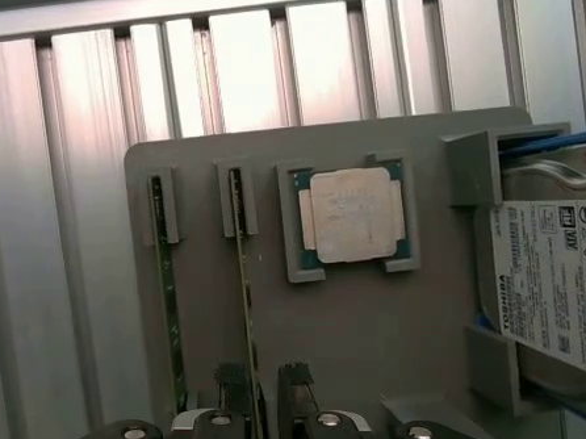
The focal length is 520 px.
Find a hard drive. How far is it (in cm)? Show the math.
Location: (565, 249)
Endpoints: (563, 149), (563, 404)
Size in pixels = 404 - 149 = 255 px
Real size: about 9.9 cm
Depth = focal length * real size / size in pixels = 520 * 9.9 / 255 = 20.2 cm
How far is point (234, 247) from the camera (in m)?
0.255
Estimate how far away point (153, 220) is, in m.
0.232
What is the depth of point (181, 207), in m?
0.254
